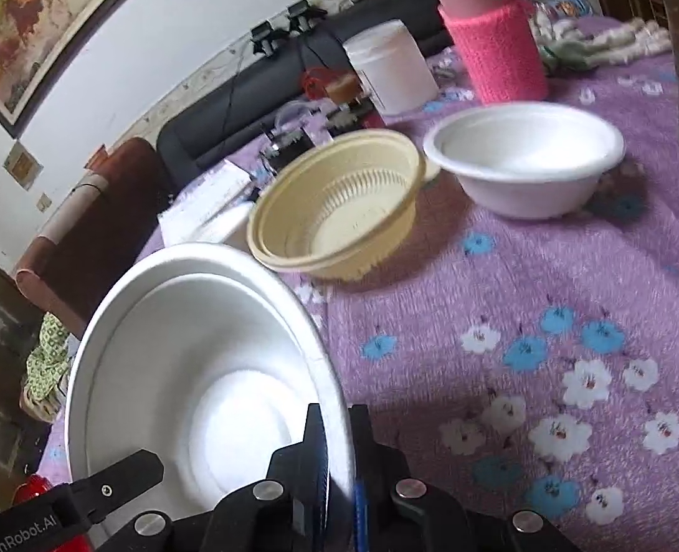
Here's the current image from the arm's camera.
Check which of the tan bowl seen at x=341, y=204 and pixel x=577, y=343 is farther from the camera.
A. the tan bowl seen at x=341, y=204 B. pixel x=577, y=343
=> A
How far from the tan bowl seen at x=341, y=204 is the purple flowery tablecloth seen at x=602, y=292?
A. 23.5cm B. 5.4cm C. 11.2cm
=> A
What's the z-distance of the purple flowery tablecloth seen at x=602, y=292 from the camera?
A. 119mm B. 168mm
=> B
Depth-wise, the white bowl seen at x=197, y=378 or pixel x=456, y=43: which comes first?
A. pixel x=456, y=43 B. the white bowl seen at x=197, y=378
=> B
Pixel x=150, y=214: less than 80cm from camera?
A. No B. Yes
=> A
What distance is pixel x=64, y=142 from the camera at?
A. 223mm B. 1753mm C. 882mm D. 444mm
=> B
